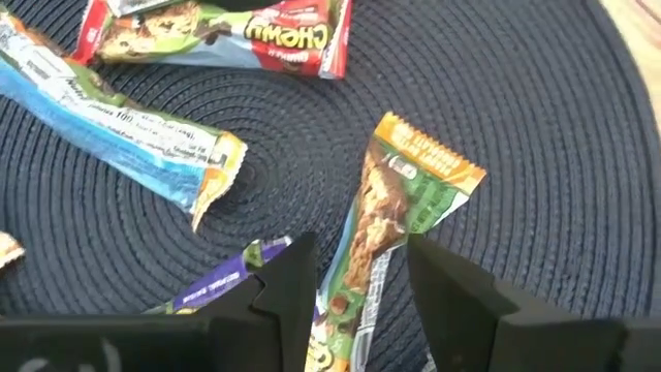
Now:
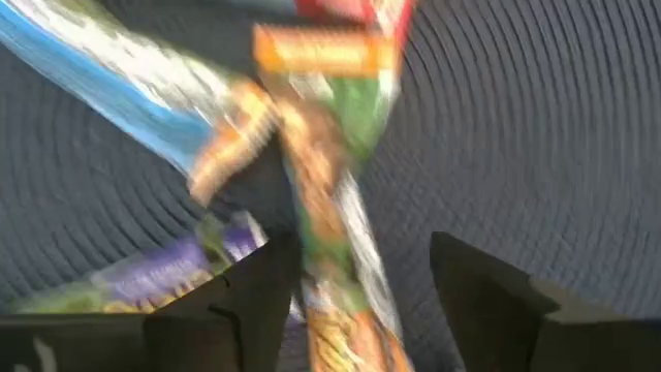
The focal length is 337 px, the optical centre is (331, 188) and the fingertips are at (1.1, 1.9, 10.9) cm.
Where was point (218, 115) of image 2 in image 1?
[208, 163]
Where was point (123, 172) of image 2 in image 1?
[144, 219]
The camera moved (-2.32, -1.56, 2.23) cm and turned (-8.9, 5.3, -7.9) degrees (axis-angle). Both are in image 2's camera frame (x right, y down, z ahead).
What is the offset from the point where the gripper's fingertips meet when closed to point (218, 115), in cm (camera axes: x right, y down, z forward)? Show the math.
Same point in image 1: (208, 163)
Lens distortion: small
With the camera's turn undone = (208, 163) rotated by (8.9, -5.3, 7.9) degrees = (176, 87)
Parallax in x = 176 − 218 = -42 px
Pixels from centre = 176 − 331 = -155 px
Depth = (focal length × move right − pixels from centre × move ahead) / parallax = (337 × (-2.32) − (-155) × 2.23) / (-42) = (-781.84 − (-345.65)) / (-42) = -436.19 / (-42) = 10.4 cm
Right of the camera = (x − centre x) × depth / focal length = (218 − 331) × 10.4 / 337 = -3.5 cm
Down from the camera = (y − centre y) × depth / focal length = (115 − 188) × 10.4 / 337 = -2.3 cm
Offset = (right, down, depth) − fingertips = (-3.5, -2.3, 10.4) − (1.1, 1.9, 10.9) = (-4.6, -4.2, -0.5) cm
Would the fingertips close on that exact spot? no
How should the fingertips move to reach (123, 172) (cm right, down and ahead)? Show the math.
Same point in image 1: (144, 219)
Lens distortion: small
With the camera's turn undone = (144, 219) rotated by (8.9, -5.3, 7.9) degrees = (101, 137)
Parallax in y = 137 − 172 = -35 px
Pixels from centre = 137 − 188 = -51 px
Depth = (focal length × move down − pixels from centre × move ahead) / parallax = (337 × (-1.56) − (-51) × 2.23) / (-35) = (-525.72 − (-113.73)) / (-35) = -411.99 / (-35) = 11.8 cm
Right of the camera = (x − centre x) × depth / focal length = (123 − 331) × 11.8 / 337 = -7.3 cm
Down from the camera = (y − centre y) × depth / focal length = (172 − 188) × 11.8 / 337 = -0.6 cm
Offset = (right, down, depth) − fingertips = (-7.3, -0.6, 11.8) − (1.1, 1.9, 10.9) = (-8.4, -2.5, 0.9) cm
Would the fingertips close on that exact spot? no
